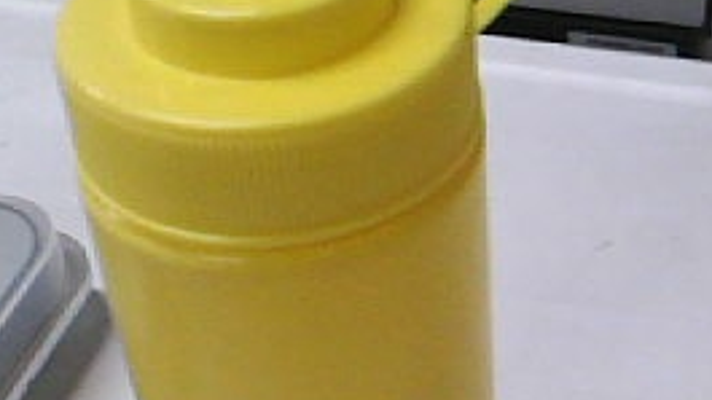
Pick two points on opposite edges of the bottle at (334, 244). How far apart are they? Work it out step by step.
Physical size ≈ 5.6 cm
Opposite edges: (104, 265), (484, 232)
Apparent size = √((484 - 104)² + (265 - 232)²) = 381 px
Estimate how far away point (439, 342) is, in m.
0.20
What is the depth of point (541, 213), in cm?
40.0
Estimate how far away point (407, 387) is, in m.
0.20
